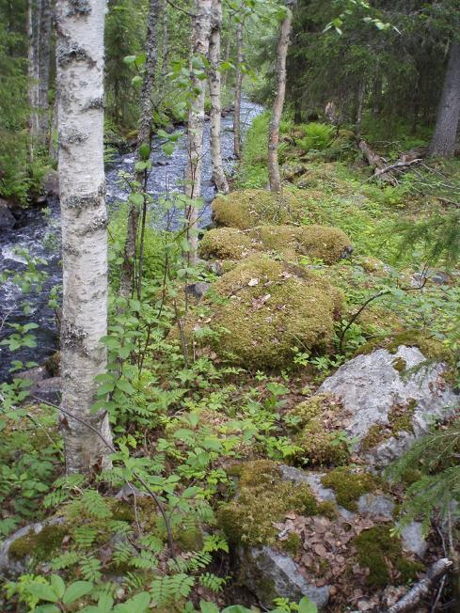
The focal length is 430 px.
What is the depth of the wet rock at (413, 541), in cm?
264.3
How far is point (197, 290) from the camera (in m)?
6.160
